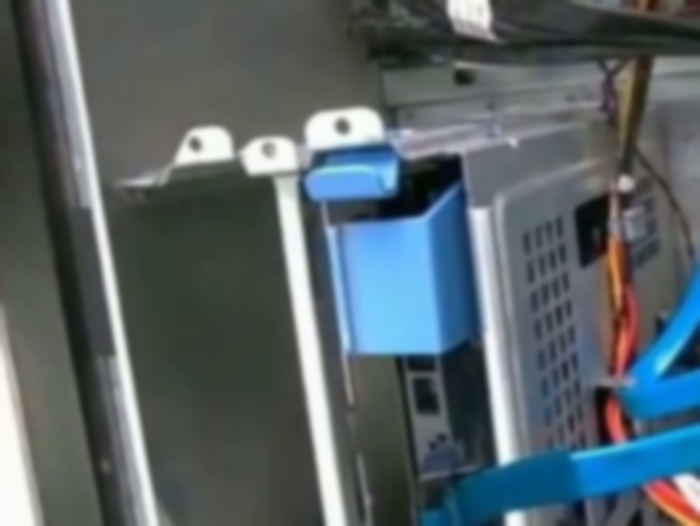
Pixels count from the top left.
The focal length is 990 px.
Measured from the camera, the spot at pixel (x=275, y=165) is 19.9 cm away.
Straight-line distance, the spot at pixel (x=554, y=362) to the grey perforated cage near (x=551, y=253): 2.5 cm.
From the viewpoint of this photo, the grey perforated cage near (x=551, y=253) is 22.0 cm away.
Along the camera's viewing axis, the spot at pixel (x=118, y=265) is 21.8 cm out.
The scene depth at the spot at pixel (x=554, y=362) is 22.0 cm.
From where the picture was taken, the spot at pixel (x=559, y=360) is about 22.3 cm away.
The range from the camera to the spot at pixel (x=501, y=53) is 25.1 cm.
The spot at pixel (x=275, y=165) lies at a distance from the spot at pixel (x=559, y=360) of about 7.8 cm.
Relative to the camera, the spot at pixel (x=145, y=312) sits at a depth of 22.9 cm.
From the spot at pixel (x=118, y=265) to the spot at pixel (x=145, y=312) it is 1.5 cm.
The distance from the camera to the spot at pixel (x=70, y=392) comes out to 22.0 cm.
